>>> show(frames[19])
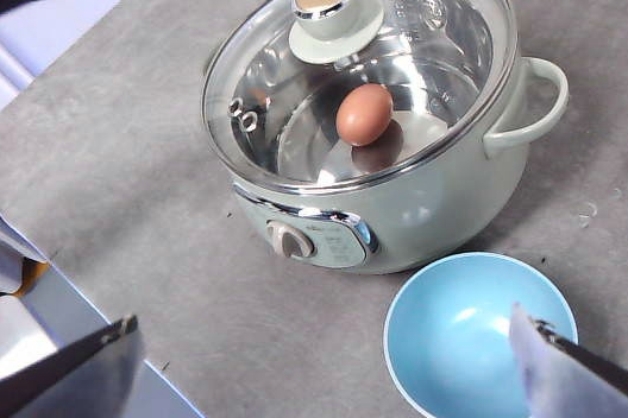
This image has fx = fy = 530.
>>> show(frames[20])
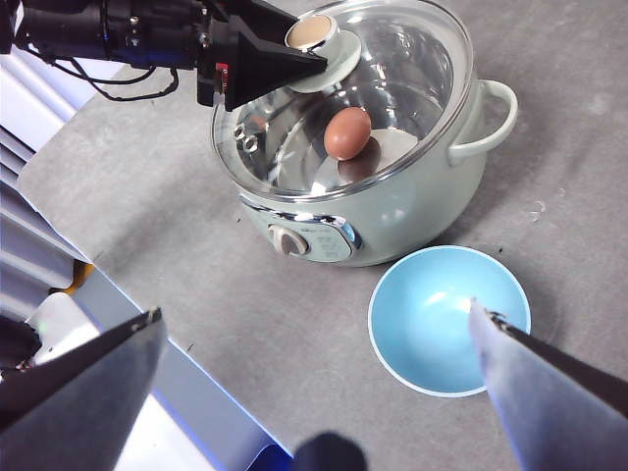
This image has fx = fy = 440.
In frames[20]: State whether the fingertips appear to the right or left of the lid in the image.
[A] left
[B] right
[A] left
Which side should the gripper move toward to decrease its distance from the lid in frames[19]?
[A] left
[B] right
[B] right
